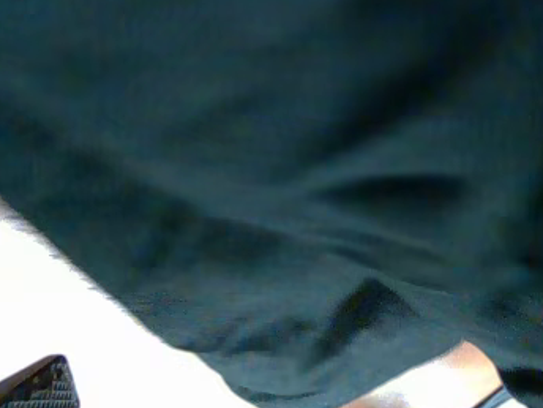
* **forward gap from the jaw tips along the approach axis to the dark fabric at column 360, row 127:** 49 mm
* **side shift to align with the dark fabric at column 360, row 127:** 9 mm to the right
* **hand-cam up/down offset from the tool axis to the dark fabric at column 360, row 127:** 33 mm up
